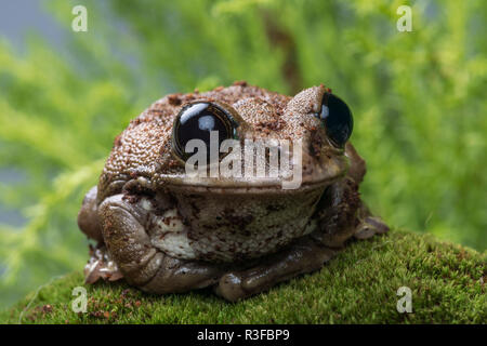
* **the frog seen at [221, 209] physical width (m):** 0.058
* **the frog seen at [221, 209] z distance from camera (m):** 0.131
